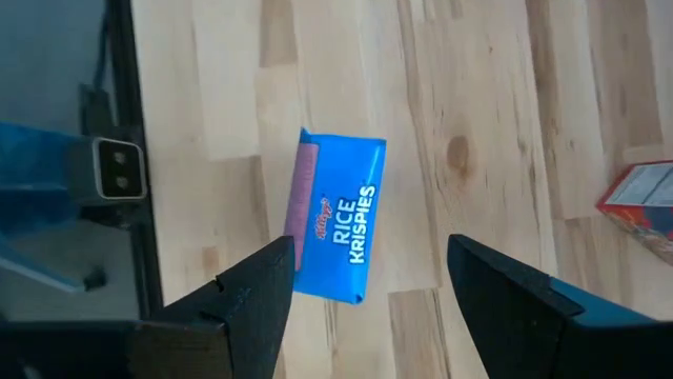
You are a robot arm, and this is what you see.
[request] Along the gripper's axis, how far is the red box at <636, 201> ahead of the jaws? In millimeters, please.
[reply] about 111 mm
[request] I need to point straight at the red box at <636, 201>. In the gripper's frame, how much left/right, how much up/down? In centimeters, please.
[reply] 18 cm to the right and 3 cm down
